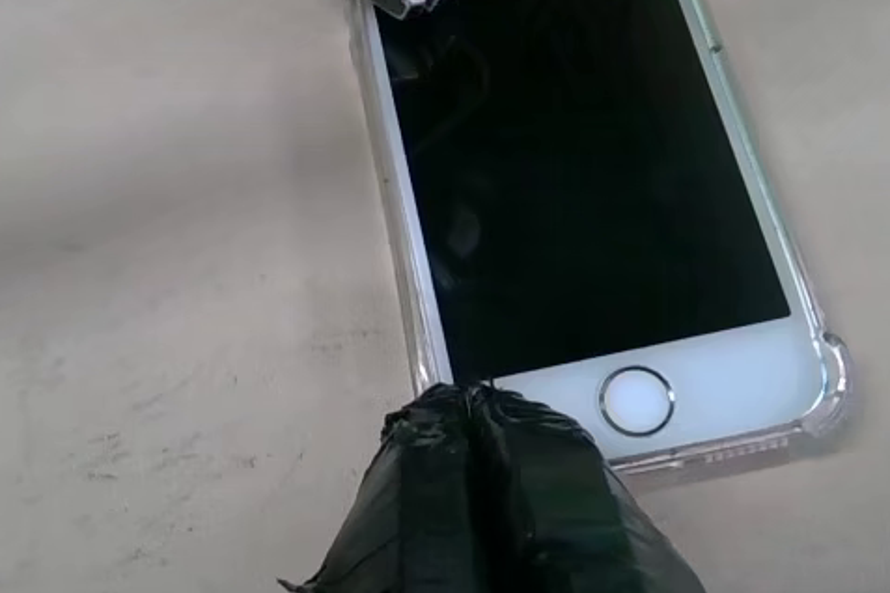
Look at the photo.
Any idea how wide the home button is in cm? 1.0 cm
